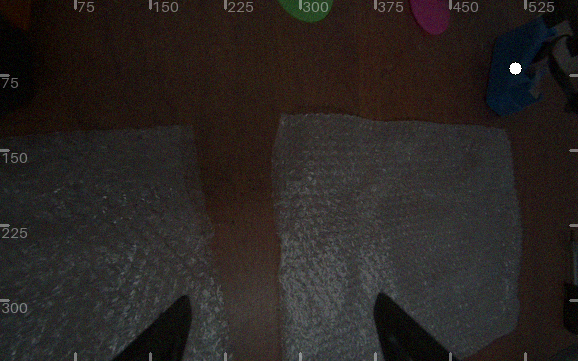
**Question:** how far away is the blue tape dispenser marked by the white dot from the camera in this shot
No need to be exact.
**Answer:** 11 in

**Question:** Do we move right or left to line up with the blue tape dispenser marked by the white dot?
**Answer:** right

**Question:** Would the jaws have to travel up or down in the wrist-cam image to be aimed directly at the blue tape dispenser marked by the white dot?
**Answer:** up

